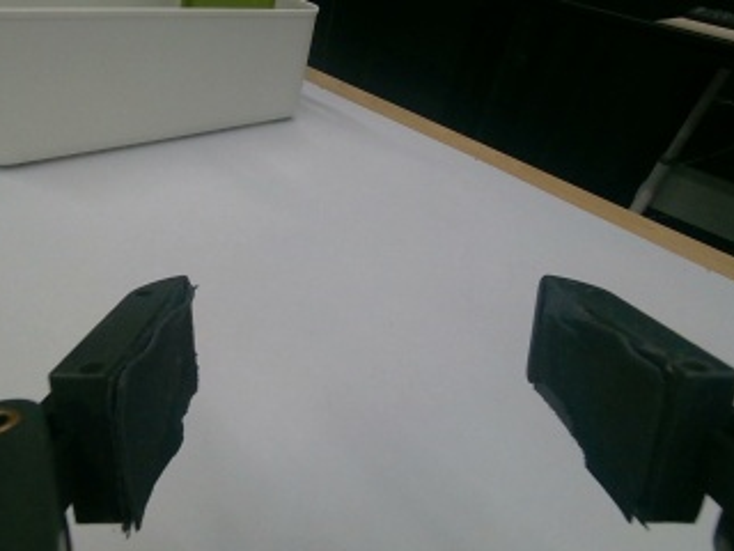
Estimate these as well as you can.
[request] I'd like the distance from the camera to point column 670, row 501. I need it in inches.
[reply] 2.9 inches
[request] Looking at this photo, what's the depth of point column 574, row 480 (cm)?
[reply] 21.0 centimeters
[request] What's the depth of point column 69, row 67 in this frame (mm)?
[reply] 290 millimeters
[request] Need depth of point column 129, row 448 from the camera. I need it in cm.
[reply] 6.5 centimeters
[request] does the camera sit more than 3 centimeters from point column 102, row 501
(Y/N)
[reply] Y
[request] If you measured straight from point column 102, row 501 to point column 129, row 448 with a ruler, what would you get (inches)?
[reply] 0.3 inches
